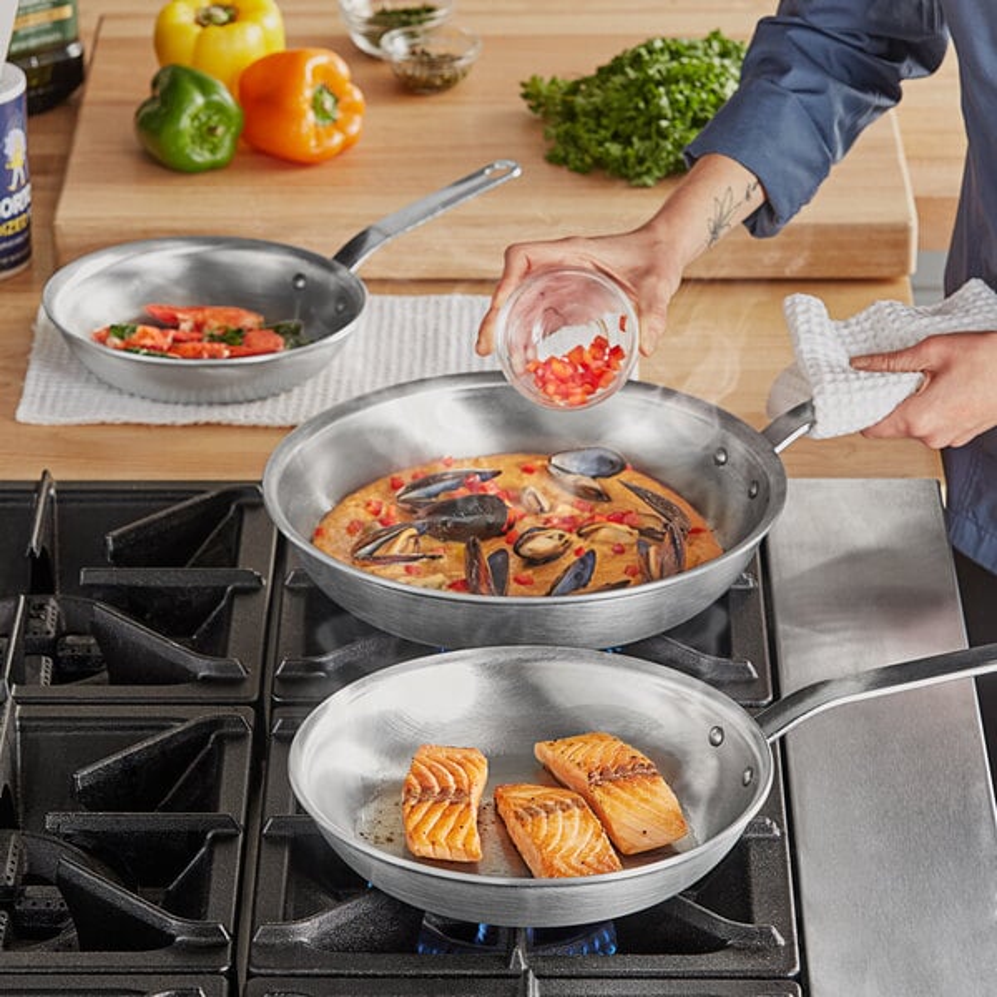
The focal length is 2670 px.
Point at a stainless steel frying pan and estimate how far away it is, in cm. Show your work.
Position in the image: (517, 424)
Endpoints: (268, 499), (781, 499)
Apparent size = 781 − 268 = 513 px
Real size ≈ 30.2 cm
Distance from the camera = focal length × real size / apparent size = 2670 × 30.2 / 513 = 157.2 cm
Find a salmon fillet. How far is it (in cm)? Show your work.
Position in the image: (617, 788)
Endpoints: (539, 741), (677, 839)
Apparent size = √((677 − 539)² + (839 − 741)²) = 169 px
Real size ≈ 8.5 cm
Distance from the camera = focal length × real size / apparent size = 2670 × 8.5 / 169 = 134.3 cm
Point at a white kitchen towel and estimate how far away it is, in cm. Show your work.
Position in the image: (353, 371)
Endpoints: (17, 407), (472, 341)
Apparent size = √((472 − 17)² + (407 − 341)²) = 460 px
Real size ≈ 31.0 cm
Distance from the camera = focal length × real size / apparent size = 2670 × 31.0 / 460 = 179.9 cm
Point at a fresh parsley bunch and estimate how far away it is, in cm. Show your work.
Position in the image: (637, 107)
Endpoints: (550, 140), (743, 60)
Apparent size = √((743 − 550)² + (140 − 60)²) = 209 px
Real size ≈ 15.0 cm
Distance from the camera = focal length × real size / apparent size = 2670 × 15.0 / 209 = 191.6 cm
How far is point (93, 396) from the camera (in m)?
1.755
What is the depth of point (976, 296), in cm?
156.8
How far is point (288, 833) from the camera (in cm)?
135.6
